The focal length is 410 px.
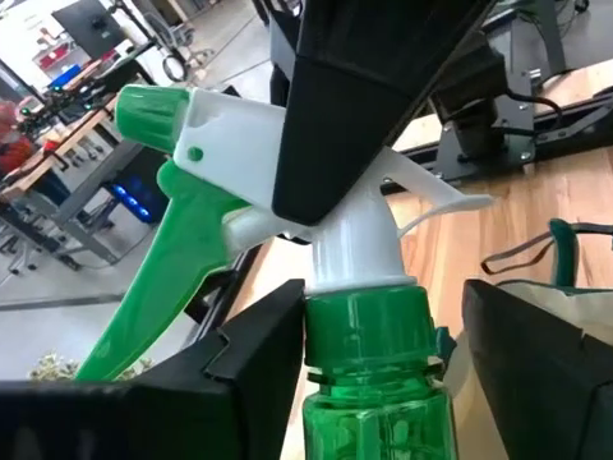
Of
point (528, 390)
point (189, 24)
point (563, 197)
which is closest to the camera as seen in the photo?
point (528, 390)

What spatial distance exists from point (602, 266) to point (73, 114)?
351.9cm

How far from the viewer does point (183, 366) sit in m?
0.066

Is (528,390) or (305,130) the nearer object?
(528,390)

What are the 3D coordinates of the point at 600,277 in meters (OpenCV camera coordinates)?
(0.266, 0.043, 0.346)

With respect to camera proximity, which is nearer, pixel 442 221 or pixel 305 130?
pixel 305 130

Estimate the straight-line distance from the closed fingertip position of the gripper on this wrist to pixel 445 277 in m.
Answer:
0.365

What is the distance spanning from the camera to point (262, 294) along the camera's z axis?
0.615m

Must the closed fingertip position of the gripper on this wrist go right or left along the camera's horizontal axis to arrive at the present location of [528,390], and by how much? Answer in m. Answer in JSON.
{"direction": "right", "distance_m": 0.019}

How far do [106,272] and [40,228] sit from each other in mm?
523

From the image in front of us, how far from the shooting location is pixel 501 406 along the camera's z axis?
0.082 meters

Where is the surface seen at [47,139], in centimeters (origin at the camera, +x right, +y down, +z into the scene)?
(-164.6, -57.6, 281.0)

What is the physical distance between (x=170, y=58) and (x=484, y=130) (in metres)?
4.019

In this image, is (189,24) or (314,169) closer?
(314,169)

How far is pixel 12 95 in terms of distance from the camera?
383.4 cm

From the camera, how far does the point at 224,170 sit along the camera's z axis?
0.098 metres

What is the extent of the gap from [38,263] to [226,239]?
4.543 m

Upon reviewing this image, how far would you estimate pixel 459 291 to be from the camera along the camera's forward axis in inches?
16.65

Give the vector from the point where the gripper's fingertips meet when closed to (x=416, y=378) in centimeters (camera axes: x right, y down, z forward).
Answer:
(0.2, 1.2, -2.2)

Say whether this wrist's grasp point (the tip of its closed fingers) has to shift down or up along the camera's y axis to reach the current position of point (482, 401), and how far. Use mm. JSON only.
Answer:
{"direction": "down", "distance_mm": 94}

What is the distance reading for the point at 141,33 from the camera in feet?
13.001

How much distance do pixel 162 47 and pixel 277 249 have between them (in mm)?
3883

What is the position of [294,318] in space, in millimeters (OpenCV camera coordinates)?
(-2, 19, 88)

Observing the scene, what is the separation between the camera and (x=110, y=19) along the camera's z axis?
3.759 m

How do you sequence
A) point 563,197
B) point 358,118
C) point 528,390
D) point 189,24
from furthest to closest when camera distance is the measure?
point 189,24, point 563,197, point 358,118, point 528,390

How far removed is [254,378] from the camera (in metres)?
0.066

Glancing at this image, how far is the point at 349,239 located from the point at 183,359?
45 mm
